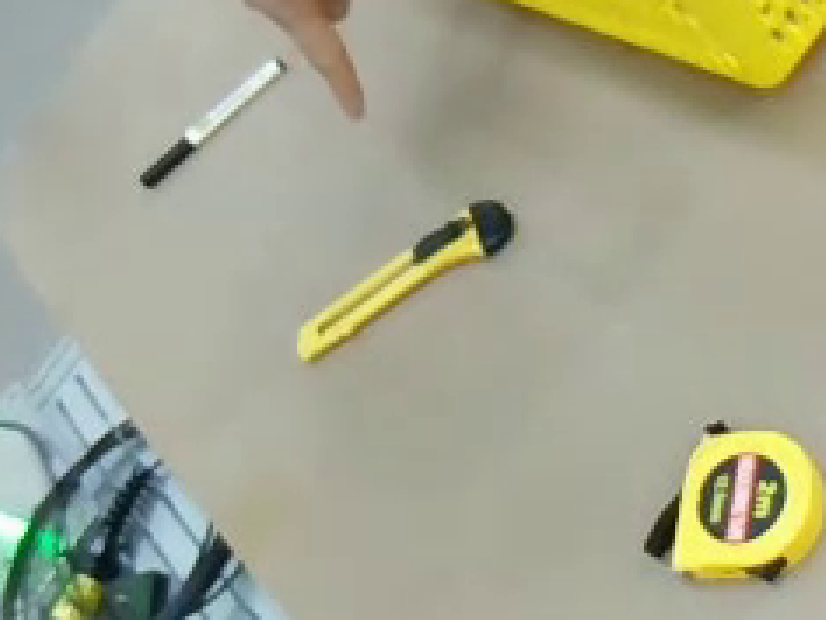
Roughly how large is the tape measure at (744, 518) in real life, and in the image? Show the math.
Physical span ~ 6.6 cm
Opposite edges: (712, 580), (788, 434)
Apparent span = sqrt((788 - 712)**2 + (580 - 434)**2) = 165 px
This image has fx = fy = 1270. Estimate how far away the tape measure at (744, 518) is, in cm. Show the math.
Depth = focal length * physical span / apparent span = 1270 * 6.6 / 165 = 50.8 cm
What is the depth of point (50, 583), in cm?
94.9
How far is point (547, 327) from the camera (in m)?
0.629
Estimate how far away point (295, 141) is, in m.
0.818
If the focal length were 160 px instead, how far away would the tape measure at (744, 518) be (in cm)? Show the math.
Depth = focal length * physical span / apparent span = 160 * 6.6 / 165 = 6.4 cm
